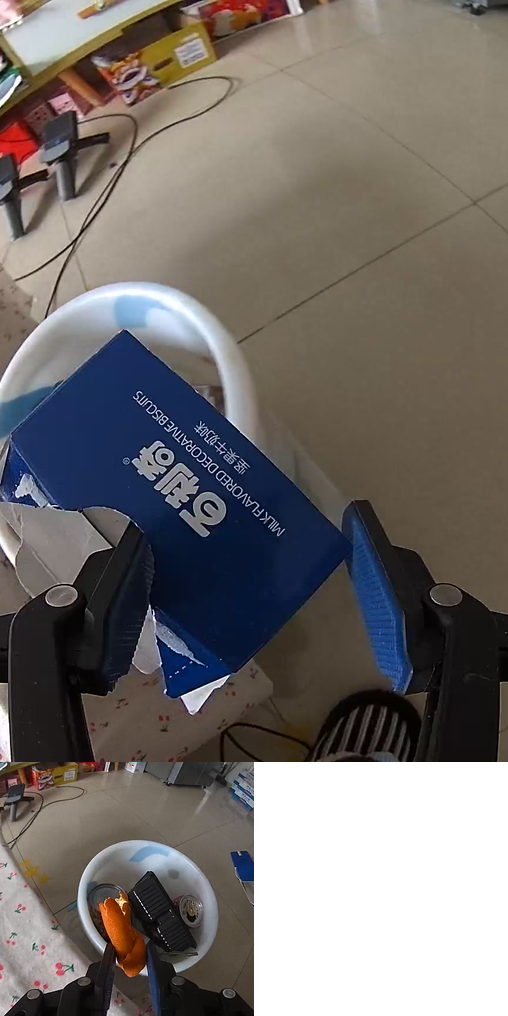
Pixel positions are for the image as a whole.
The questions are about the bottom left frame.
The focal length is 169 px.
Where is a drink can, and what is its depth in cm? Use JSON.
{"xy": [191, 911], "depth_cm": 23.2}
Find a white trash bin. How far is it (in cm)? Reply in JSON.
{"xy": [203, 889], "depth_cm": 24.6}
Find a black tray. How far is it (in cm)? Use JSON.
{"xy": [160, 919], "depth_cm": 20.6}
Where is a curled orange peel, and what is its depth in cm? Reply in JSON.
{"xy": [123, 932], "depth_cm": 10.7}
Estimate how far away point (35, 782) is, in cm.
69.2
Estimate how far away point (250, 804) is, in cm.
174.9
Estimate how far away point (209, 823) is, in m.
1.01
